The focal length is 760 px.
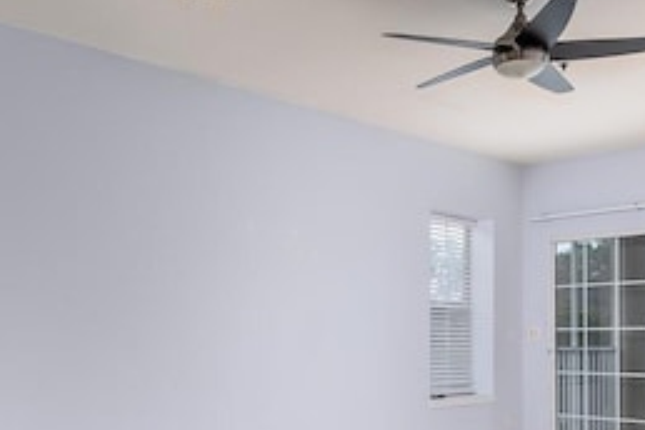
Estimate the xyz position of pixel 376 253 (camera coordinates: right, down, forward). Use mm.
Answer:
(425, 330, 6031)

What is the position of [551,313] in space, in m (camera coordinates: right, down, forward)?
(2.18, 0.96, 7.19)

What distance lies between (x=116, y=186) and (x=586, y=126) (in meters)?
3.71

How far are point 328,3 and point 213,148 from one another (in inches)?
57.5

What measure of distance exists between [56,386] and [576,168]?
514cm

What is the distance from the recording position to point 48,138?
14.0ft

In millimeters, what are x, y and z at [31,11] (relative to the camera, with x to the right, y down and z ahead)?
(-1483, -1010, 4048)

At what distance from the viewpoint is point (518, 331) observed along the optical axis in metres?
7.27

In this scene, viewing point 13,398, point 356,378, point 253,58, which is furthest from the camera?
point 356,378

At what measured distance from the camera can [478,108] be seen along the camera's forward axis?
5712mm

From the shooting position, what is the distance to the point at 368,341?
19.2 feet

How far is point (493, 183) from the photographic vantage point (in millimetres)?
7215

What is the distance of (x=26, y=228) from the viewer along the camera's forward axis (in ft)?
13.4

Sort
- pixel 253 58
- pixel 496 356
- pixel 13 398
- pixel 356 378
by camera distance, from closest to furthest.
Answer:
1. pixel 13 398
2. pixel 253 58
3. pixel 356 378
4. pixel 496 356

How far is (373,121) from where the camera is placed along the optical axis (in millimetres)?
6047

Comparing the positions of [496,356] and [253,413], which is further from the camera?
[496,356]

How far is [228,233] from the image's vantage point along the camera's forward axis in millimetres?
5056

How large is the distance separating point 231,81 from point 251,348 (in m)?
1.76

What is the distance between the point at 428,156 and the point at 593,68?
1932mm

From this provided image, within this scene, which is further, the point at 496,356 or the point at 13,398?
the point at 496,356

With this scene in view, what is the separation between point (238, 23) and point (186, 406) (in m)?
2.28

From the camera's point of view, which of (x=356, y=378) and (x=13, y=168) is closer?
(x=13, y=168)

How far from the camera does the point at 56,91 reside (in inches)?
171
